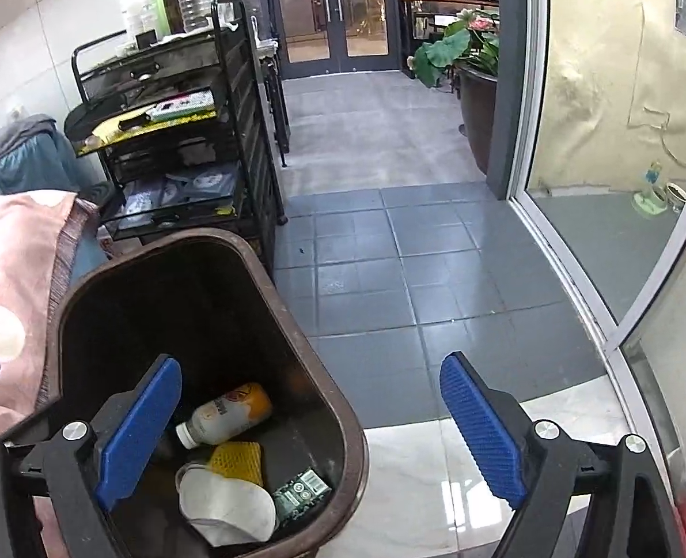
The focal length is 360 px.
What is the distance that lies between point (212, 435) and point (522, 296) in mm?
1016

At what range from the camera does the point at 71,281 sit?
360 mm

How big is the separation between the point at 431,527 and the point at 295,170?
1891 mm

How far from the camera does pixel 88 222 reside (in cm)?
46.8

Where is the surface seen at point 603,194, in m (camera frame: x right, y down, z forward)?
(1.263, -0.380, 1.326)

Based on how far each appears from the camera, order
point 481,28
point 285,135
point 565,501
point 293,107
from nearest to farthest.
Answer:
point 565,501 < point 481,28 < point 285,135 < point 293,107

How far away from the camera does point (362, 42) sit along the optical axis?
11.484 feet

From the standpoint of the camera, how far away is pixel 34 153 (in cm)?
77.5

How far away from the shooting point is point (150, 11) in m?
0.535

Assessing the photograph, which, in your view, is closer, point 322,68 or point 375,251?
point 375,251

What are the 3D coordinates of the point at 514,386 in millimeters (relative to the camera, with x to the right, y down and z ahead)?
(472, 295, 861)

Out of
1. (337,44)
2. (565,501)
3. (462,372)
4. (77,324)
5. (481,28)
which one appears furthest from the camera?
(337,44)

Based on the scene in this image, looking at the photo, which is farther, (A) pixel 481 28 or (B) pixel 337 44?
(B) pixel 337 44

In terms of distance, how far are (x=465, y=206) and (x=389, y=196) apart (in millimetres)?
344

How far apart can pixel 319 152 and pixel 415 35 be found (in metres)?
2.365

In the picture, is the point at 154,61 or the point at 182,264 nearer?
the point at 182,264

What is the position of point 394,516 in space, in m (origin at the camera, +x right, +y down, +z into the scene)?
(0.121, 0.511, 0.637)

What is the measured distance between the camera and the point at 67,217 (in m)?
0.406

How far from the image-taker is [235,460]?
1.441 feet

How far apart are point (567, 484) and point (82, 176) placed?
1.540 meters

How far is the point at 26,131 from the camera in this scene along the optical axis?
29.78 inches

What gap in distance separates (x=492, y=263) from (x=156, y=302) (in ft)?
3.696

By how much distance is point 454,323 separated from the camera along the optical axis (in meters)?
1.035
